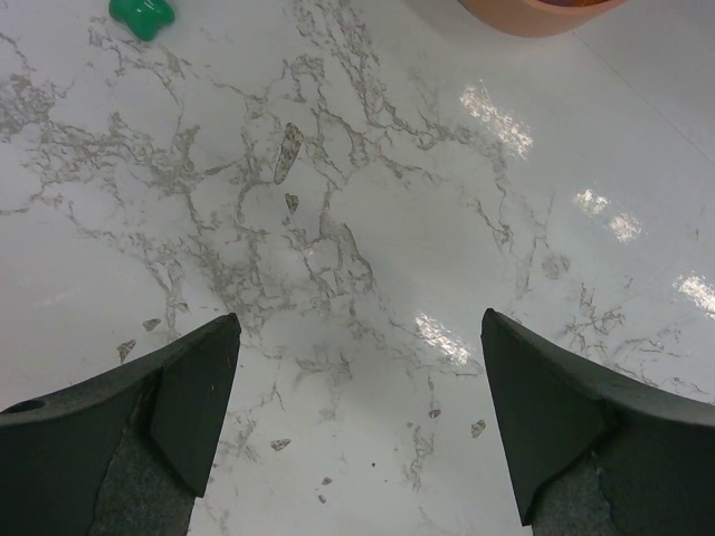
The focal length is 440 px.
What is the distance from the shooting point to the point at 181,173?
0.638 ft

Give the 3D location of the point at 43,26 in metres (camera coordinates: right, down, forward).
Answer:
(-0.132, -0.100, 0.179)

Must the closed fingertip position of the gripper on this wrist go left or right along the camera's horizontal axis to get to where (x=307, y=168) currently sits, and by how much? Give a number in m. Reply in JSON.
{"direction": "left", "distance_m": 0.023}

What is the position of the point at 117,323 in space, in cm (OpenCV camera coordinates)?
(-12.0, 2.6, 21.2)

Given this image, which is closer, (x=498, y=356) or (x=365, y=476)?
(x=498, y=356)

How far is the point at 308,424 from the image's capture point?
0.228m

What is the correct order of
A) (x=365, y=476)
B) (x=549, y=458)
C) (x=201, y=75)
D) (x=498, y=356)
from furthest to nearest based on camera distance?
(x=365, y=476) > (x=201, y=75) > (x=498, y=356) > (x=549, y=458)

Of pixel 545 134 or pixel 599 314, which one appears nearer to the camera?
pixel 545 134

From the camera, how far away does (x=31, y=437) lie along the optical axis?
0.057 metres

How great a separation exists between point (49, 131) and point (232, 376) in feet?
0.466

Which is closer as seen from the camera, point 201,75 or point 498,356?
point 498,356

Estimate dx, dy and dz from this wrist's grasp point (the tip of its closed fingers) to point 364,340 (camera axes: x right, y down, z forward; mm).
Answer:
(2, 16, 67)

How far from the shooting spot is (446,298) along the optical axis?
21.1 cm

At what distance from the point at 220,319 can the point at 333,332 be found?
0.282 ft

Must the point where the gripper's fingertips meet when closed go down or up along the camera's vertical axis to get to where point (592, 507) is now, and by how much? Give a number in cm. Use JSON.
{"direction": "down", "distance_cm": 2.4}

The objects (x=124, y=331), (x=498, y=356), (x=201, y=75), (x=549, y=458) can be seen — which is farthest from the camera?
(x=124, y=331)

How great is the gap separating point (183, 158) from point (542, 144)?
0.159 meters

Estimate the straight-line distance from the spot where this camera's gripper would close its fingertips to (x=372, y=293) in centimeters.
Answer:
6.1

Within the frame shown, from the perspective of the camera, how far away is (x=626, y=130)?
192mm

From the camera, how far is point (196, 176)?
0.195 metres

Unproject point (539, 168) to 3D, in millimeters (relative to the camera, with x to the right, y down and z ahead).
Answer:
(79, -46, 196)

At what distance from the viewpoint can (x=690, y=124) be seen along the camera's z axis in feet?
0.629

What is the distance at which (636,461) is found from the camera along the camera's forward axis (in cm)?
6.5

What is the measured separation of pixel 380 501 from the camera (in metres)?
0.241

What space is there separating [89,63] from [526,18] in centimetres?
17.6

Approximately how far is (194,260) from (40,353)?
0.095 meters

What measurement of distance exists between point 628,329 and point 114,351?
0.839 ft
